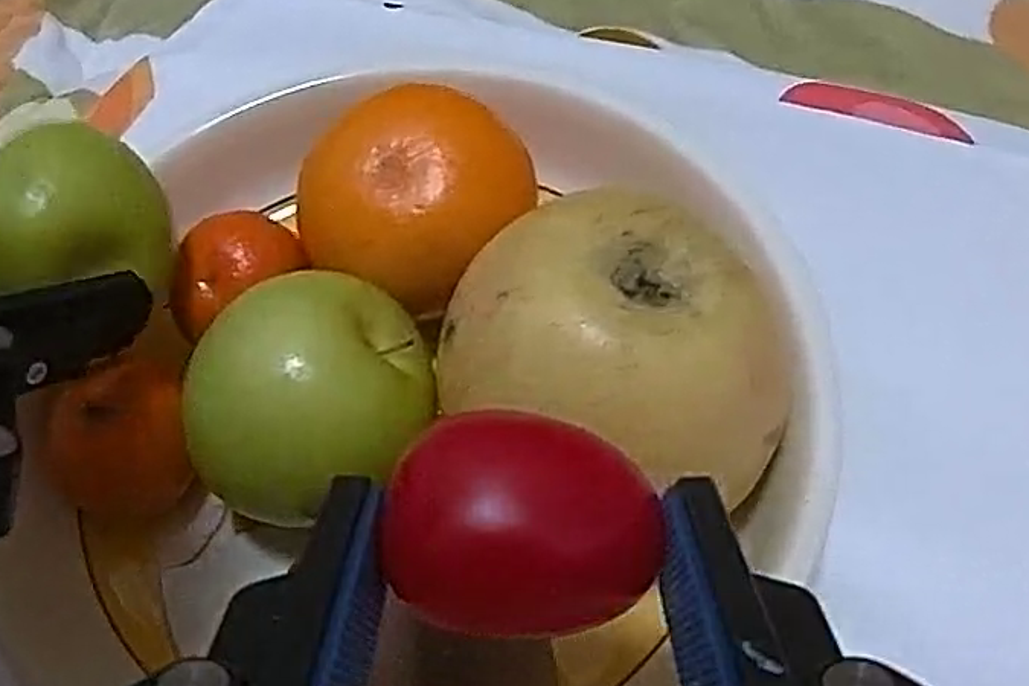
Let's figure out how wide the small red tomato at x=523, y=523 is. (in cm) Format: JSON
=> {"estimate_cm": 3.4}
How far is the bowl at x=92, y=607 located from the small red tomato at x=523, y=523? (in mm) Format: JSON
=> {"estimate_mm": 142}
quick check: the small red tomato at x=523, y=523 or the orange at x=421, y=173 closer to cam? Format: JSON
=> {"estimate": "small red tomato"}
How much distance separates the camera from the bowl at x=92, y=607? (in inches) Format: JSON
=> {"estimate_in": 7.6}
